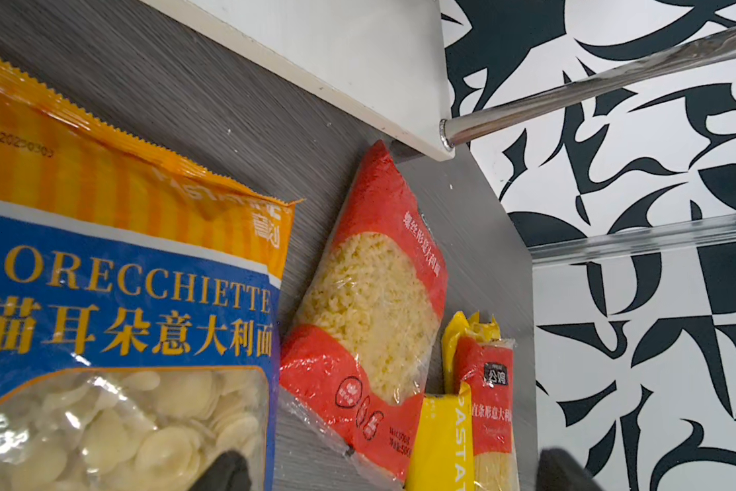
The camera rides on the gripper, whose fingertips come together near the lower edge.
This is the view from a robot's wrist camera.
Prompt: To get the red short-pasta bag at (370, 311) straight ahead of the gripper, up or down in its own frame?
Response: Move the gripper down.

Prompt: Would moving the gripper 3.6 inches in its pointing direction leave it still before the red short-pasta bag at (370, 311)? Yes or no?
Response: yes

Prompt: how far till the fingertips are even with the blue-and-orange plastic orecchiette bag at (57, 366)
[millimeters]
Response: Roughly 47 millimeters.

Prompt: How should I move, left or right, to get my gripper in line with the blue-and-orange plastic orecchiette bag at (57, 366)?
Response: From what I can see, left.

